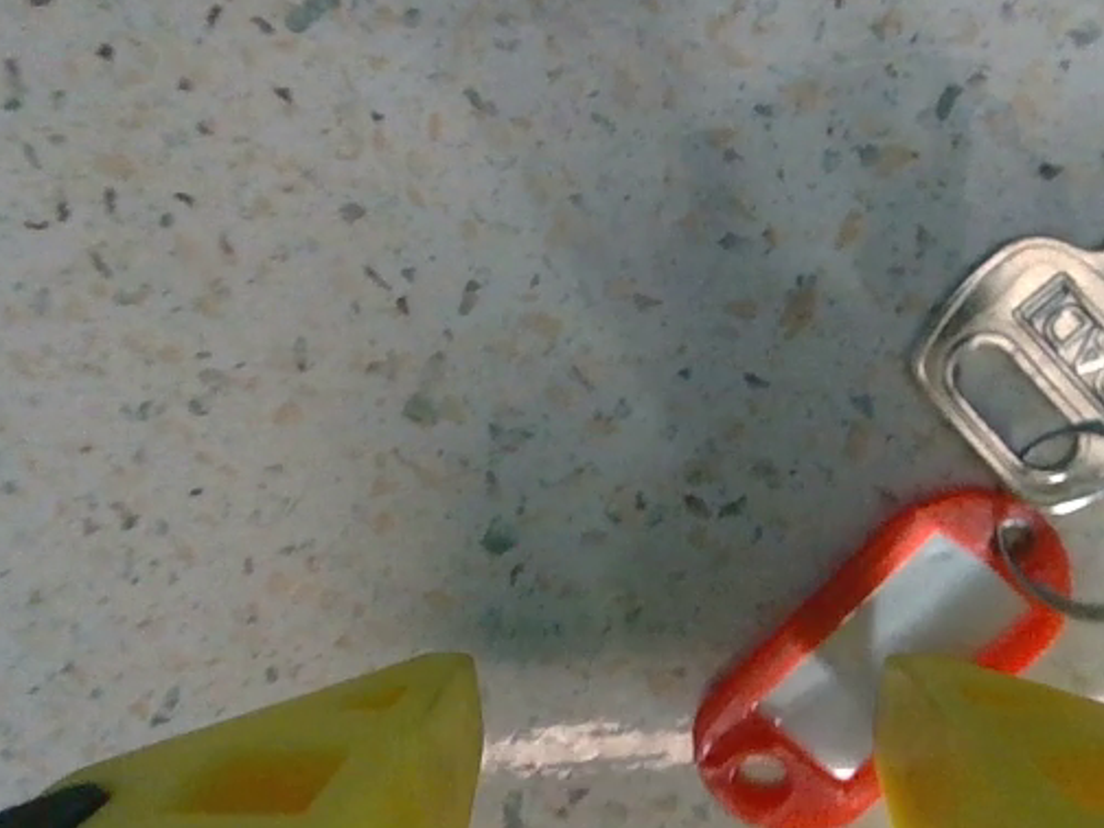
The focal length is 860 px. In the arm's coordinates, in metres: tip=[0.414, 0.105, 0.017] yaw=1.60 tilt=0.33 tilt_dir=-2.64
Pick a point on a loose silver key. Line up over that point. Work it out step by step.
Loose silver key: at (1067, 369)
Spot straight below the gripper: (683, 673)
Error right in the picture ≈ 0.039 m
Error up in the picture ≈ 0.036 m
Picture right, in the arm's axes = (cos(yaw), sin(yaw)) = (cos(1.60), sin(1.60)) = (-0.029, 1.000)
Picture up, in the arm's axes = (-sin(yaw), cos(yaw)) = (-1.000, -0.029)
Move = error right × picture right + error up × picture up = 0.039 × (-0.029, 1.000) + 0.036 × (-1.000, -0.029) = (-0.037, 0.038) m
New position = tip + move = (0.414, 0.105) + (-0.037, 0.038) = (0.377, 0.143) m
Length of the move = √((-0.037)² + 0.038²) = 0.053 m
Lined up to begin with (within 0.02 m)? 0.053 ≥ 0.02, so no
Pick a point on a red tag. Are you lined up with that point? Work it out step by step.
Red tag: at (842, 636)
Spot straight below the gripper: (683, 673)
Error right in the picture ≈ 0.018 m
Error up in the picture ≈ 0.005 m
Picture right, in the arm's axes = (cos(yaw), sin(yaw)) = (cos(1.60), sin(1.60)) = (-0.029, 1.000)
Picture up, in the arm's axes = (-sin(yaw), cos(yaw)) = (-1.000, -0.029)
Move = error right × picture right + error up × picture up = 0.018 × (-0.029, 1.000) + 0.005 × (-1.000, -0.029) = (-0.006, 0.018) m
New position = tip + move = (0.414, 0.105) + (-0.006, 0.018) = (0.408, 0.123) m
Length of the move = √((-0.006)² + 0.018²) = 0.019 m
Lined up (within 0.02 m)? 0.019 < 0.02, so yes
